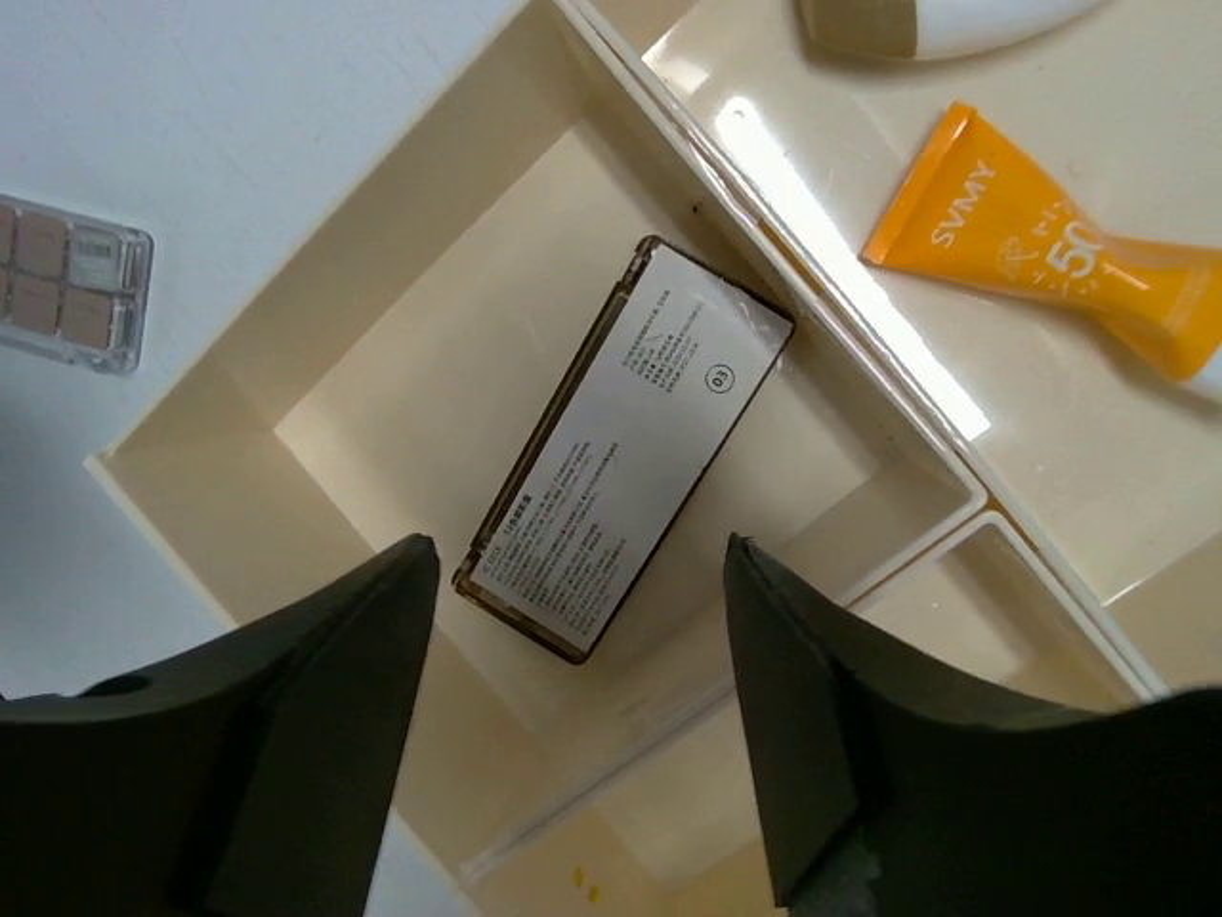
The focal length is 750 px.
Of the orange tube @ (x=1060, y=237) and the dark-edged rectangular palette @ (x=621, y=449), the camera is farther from the dark-edged rectangular palette.
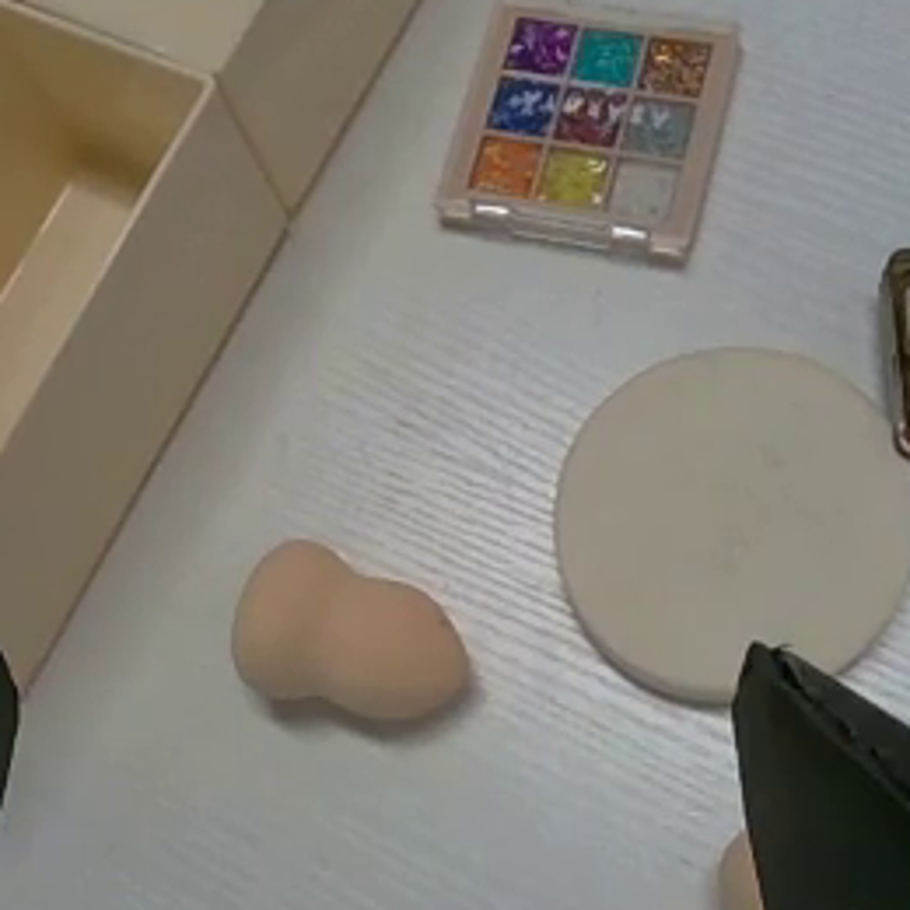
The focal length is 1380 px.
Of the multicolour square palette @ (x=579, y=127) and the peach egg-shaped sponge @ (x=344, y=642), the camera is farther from the multicolour square palette.
